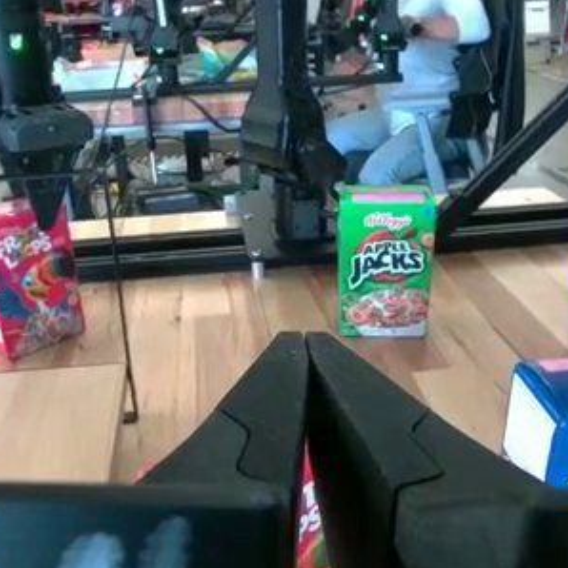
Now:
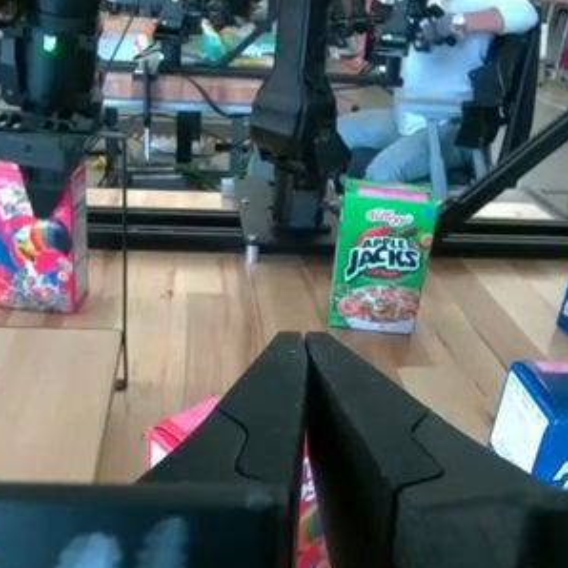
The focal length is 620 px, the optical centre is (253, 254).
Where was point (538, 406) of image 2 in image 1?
[544, 409]
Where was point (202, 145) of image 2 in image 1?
[212, 162]
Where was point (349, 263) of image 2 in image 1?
[353, 272]
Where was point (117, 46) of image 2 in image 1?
[117, 75]
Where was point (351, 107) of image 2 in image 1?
[358, 106]
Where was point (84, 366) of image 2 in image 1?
[91, 403]
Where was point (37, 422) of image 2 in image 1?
[43, 468]
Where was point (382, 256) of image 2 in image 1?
[385, 260]
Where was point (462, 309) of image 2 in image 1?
[475, 305]
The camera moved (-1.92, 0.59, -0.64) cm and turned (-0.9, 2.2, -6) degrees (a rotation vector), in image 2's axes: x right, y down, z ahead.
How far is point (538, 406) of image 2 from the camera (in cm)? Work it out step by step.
Same point in image 1: (544, 409)
Lens distortion: small
Corrected for the turn = (544, 409) rotated by (0.9, -2.2, 6) degrees = (498, 424)
Disparity in x = 498 - 538 = -40 px
Pixels from centre = 498 - 253 = 245 px
Depth = (focal length * move right - pixels from centre * move ahead) / disparity = (620 * (-1.92) - 245 * (-0.64)) / (-40) = (-1190.4 - (-156.8)) / (-40) = -1033.6 / (-40) = 25.8 cm
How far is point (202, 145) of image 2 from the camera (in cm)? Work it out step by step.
Same point in image 1: (212, 162)
Lens distortion: small
Corrected for the turn = (212, 162) rotated by (0.9, -2.2, 6) degrees = (198, 147)
Disparity in x = 198 - 202 = -4 px, too small to triangulate
Depth by eye ≈ 304.5 cm
